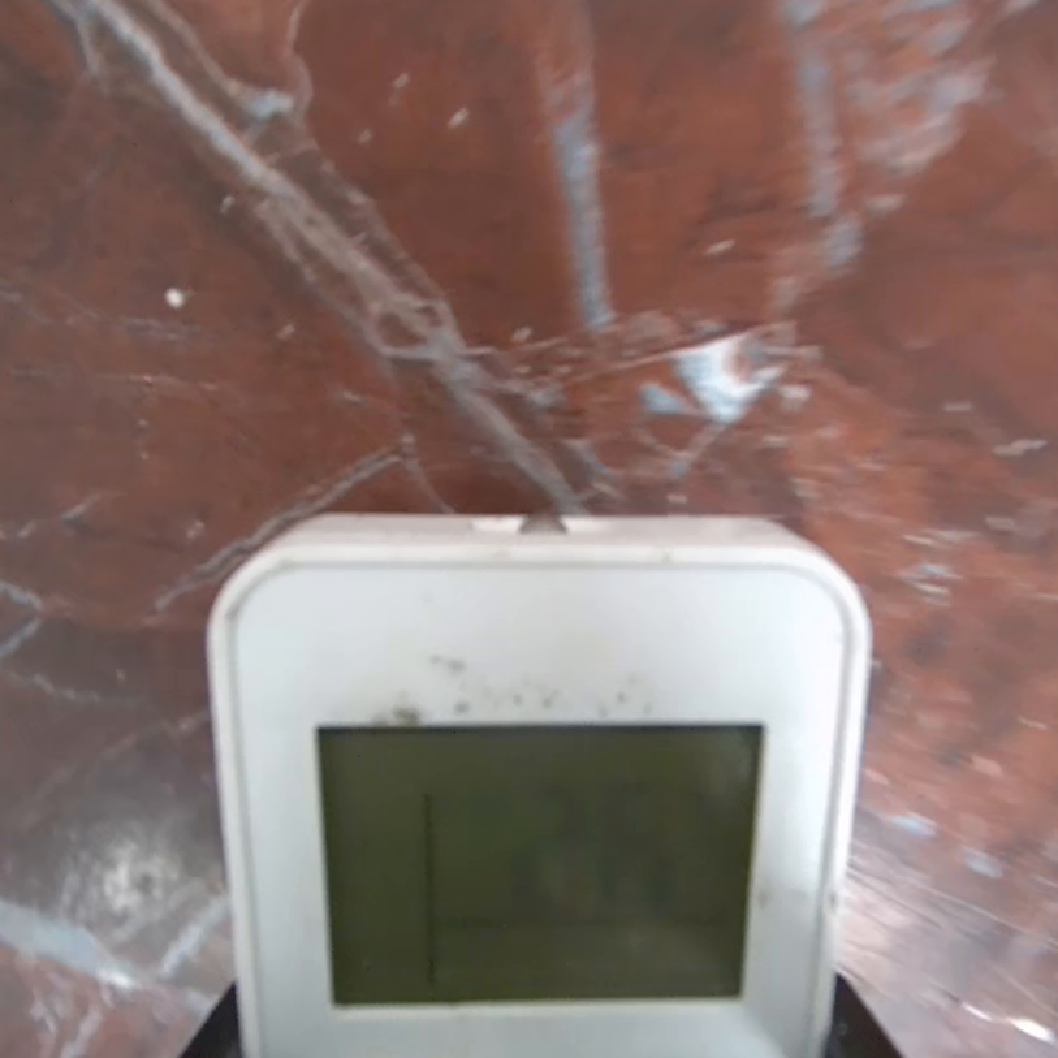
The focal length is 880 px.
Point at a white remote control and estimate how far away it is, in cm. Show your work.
Pixel: (540, 720)
Edge pixels: (234, 915), (833, 915)
Size in pixels = 833 − 234 = 599 px
Real size ≈ 5.2 cm
Depth = focal length × real size ÷ size in pixels = 880 × 5.2 ÷ 599 = 7.6 cm
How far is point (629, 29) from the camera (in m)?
0.10
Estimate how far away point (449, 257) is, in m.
0.10
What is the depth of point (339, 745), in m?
0.07
